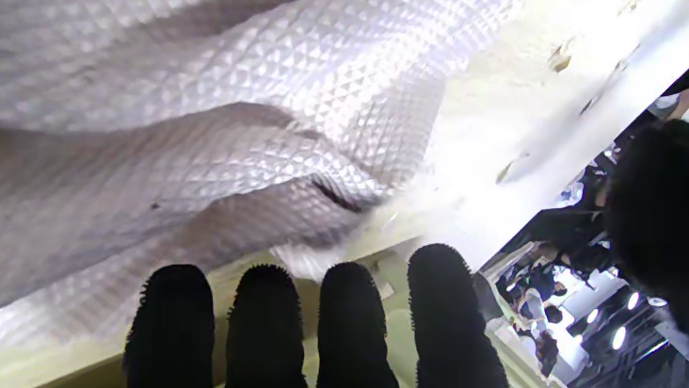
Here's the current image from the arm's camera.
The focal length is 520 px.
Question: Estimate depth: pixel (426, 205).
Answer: Roughly 0.41 metres from the viewpoint.

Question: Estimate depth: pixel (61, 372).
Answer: Roughly 0.20 metres from the viewpoint.

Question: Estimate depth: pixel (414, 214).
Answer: Roughly 0.40 metres from the viewpoint.

